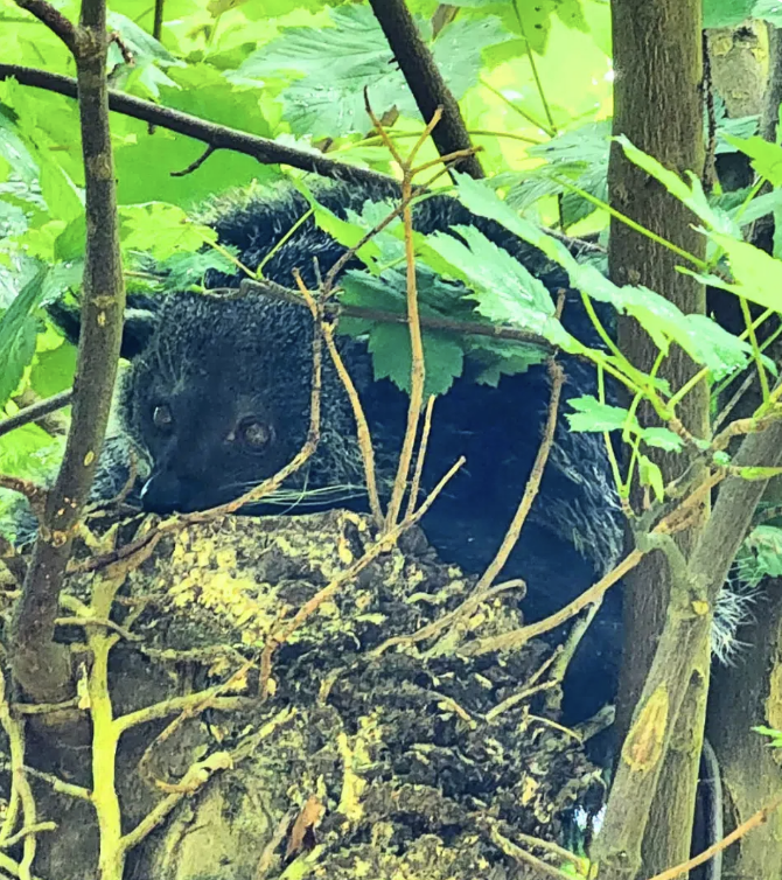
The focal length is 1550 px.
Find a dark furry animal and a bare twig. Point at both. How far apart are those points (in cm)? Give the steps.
Dark furry animal: pixel (260, 418), depth: about 111.6 cm
Bare twig: pixel (395, 315), depth: about 88.2 cm
Gap across the image: about 11.1 cm
Depth gap = 111.6 - 88.2 = 23.4 cm
Distance = sqrt(gap across the image^2 + depth gap^2) = sqrt(11.1^2 + 23.4^2) = 25.9 cm
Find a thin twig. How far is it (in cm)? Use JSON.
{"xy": [531, 482], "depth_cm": 85.9}
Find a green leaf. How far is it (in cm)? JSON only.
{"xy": [618, 297], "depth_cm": 64.8}
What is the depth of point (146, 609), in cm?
90.3
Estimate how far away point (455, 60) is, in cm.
92.9
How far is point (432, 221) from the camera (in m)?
1.09
